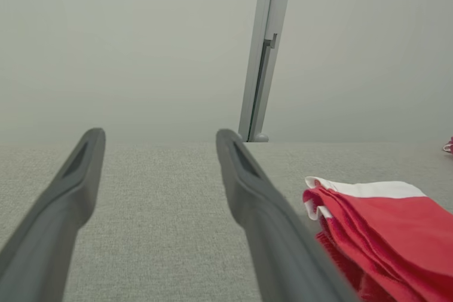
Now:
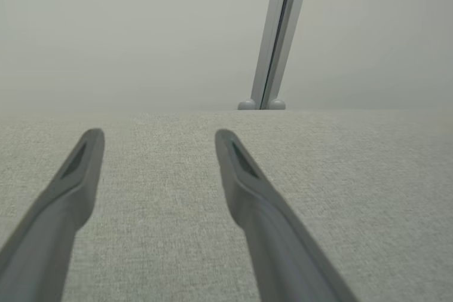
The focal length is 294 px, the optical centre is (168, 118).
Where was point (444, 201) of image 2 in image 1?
hidden
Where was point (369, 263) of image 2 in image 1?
hidden
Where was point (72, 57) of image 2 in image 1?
[87, 98]
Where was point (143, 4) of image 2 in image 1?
[147, 56]
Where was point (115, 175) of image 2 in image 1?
[122, 186]
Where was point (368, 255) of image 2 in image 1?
hidden
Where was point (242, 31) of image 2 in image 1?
[228, 77]
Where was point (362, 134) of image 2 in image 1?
[307, 160]
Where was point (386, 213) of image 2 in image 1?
[305, 211]
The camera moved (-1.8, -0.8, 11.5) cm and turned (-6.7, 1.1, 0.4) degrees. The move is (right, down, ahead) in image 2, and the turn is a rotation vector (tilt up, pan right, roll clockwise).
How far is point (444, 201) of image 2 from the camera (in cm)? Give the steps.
Match in image 1: hidden, so can't triangulate
Estimated depth ≈ 22.2 cm
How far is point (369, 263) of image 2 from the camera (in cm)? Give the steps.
Match in image 1: hidden, so can't triangulate
Estimated depth ≈ 17.5 cm
